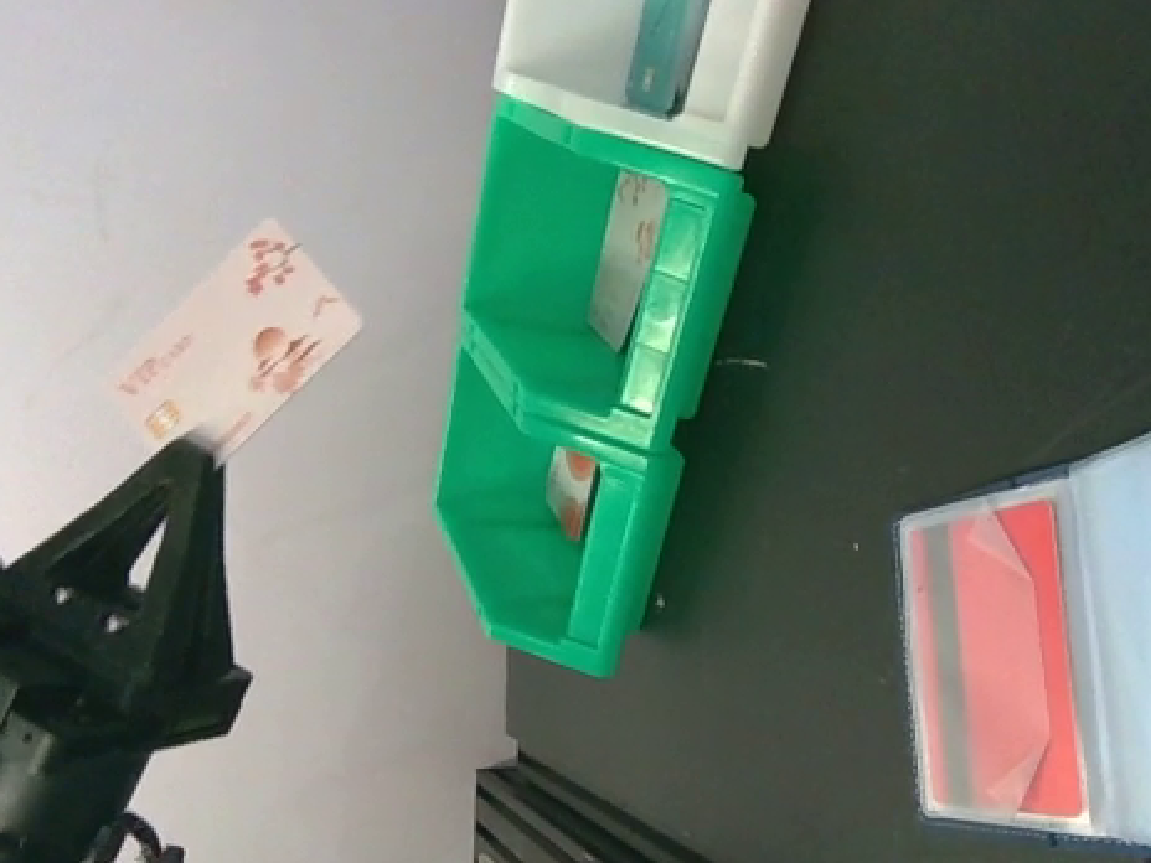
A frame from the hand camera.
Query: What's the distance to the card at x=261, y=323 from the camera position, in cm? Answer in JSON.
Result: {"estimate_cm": 32.9}
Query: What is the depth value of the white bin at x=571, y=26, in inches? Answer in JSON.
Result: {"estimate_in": 19.0}
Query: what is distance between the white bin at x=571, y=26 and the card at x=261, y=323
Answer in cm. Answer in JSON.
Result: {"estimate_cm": 26.1}
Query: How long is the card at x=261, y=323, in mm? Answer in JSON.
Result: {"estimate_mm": 84}
